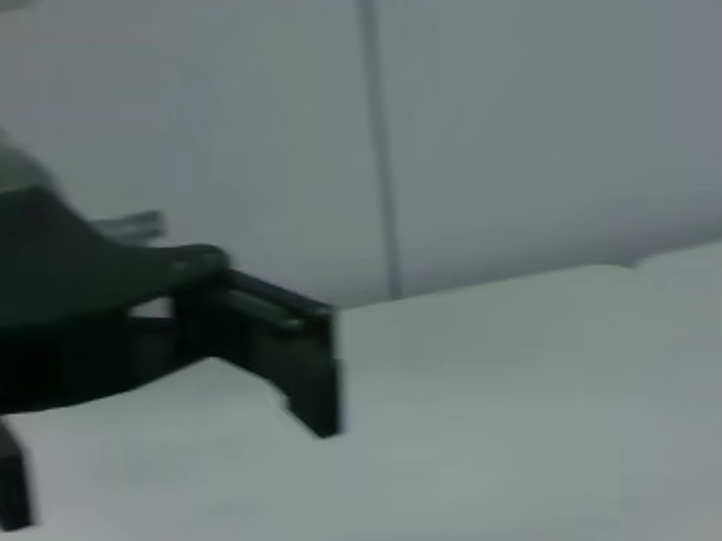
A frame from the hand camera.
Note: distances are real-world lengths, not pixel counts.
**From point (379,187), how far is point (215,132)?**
The distance is about 120 millimeters.

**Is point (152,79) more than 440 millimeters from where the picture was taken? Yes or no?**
Yes

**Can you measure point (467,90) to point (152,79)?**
About 213 millimeters, straight-line.

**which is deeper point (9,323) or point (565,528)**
It's point (565,528).

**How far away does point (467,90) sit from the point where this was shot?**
Around 896 millimeters.

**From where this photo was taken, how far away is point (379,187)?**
Maybe 903 millimeters.

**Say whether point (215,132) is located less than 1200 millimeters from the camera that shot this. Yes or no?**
Yes

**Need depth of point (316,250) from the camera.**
907 millimeters from the camera.

